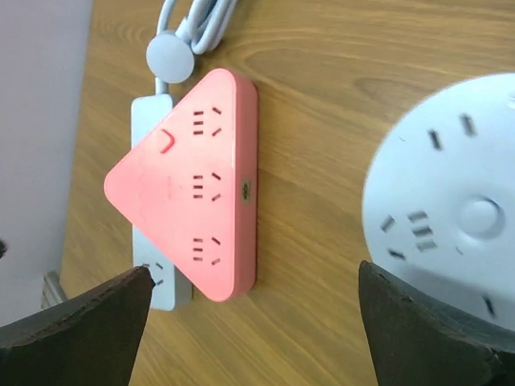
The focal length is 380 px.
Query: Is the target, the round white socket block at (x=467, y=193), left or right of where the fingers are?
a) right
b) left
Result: a
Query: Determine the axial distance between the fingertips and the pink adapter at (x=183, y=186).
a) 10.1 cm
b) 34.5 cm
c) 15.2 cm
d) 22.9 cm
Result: a
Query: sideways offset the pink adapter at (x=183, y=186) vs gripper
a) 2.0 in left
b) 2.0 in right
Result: a
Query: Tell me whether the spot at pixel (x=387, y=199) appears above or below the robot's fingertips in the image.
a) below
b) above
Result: b
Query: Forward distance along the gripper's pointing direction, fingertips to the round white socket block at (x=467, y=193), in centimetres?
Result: 1.4 cm
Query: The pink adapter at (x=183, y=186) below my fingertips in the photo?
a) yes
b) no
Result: b
